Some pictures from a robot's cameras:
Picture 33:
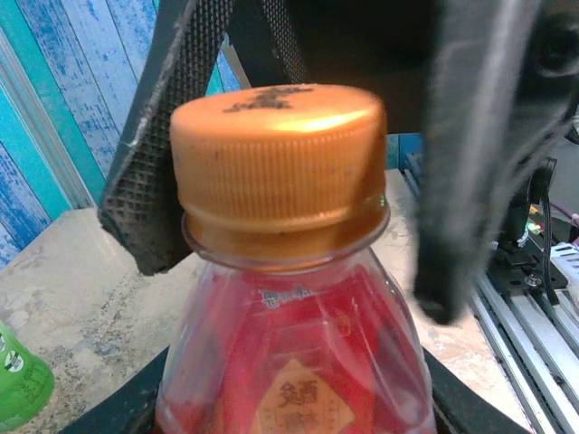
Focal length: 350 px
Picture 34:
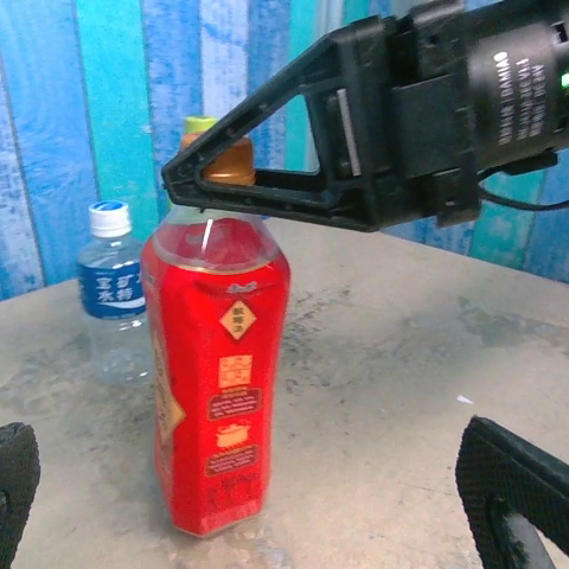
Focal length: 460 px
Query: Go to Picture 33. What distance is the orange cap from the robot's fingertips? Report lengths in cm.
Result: around 6.9 cm
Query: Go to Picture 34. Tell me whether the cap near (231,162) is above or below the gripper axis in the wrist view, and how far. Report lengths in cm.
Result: 3.3 cm up
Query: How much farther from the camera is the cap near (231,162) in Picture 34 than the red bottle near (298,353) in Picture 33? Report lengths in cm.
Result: 13.0 cm
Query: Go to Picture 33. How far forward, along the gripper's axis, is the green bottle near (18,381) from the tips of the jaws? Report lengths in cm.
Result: around 15.4 cm
